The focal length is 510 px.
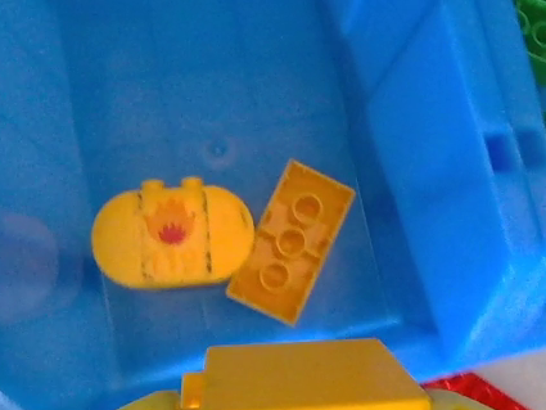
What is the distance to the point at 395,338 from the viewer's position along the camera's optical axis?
0.630ft

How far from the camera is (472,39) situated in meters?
0.146

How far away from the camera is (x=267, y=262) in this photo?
0.211 metres

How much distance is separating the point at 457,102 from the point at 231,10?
0.149 meters

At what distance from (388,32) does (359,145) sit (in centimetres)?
6.0

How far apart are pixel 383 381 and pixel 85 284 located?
15.7cm

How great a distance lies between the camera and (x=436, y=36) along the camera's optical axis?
6.06 inches

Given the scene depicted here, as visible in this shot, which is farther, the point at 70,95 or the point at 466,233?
the point at 70,95

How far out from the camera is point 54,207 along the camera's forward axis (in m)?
0.191

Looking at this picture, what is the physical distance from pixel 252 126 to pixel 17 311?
0.458 feet

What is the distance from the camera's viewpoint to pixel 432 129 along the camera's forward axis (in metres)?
0.167

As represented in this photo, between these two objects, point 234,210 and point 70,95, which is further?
point 70,95

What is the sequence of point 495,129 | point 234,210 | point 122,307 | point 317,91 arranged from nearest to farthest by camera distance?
point 495,129 < point 234,210 < point 122,307 < point 317,91

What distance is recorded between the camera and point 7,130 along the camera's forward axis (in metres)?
0.165

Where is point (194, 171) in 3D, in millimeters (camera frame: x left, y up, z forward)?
(37, 15, 241)

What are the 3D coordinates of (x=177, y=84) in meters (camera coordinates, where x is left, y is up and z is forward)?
(0.045, 0.058, 0.249)

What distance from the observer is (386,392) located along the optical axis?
0.074m

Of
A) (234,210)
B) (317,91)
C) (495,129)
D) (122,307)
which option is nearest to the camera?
(495,129)

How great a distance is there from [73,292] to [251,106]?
0.119m

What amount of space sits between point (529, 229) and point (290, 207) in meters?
0.105

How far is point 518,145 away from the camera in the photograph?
0.461ft

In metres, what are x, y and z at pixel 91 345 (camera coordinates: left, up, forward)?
(0.070, -0.055, 0.196)

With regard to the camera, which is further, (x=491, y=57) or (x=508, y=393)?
(x=508, y=393)
